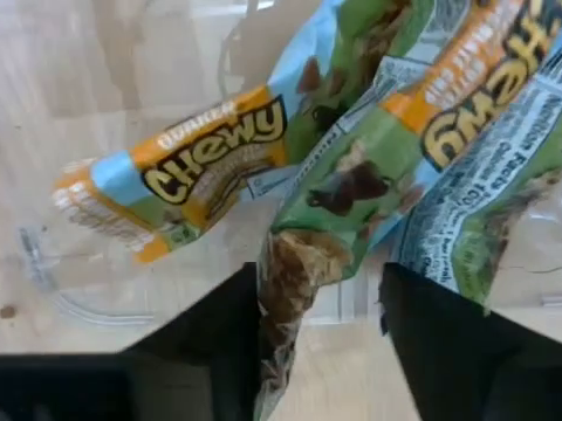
> Camera-to-spot at pixel 301,373 range?
Around 15.1 centimeters
> am i right that the spot at pixel 427,145 is further from camera than the spot at pixel 96,95
Yes or no?
No
> How much distance lies between the spot at pixel 412,163 and the spot at pixel 96,95, point to point?
Around 9.3 centimeters
> What is the true 3D distance from the spot at pixel 427,145 to the spot at pixel 301,373?
Around 11.4 centimeters
> Report the depth value at the spot at pixel 190,154.
Around 8.4 centimeters
> Compute the depth of the spot at pixel 453,168 in camera coordinates.
Around 8.2 centimeters
> Straight-line distance, the spot at pixel 239,121 to the spot at pixel 190,154?
Around 1.3 centimeters
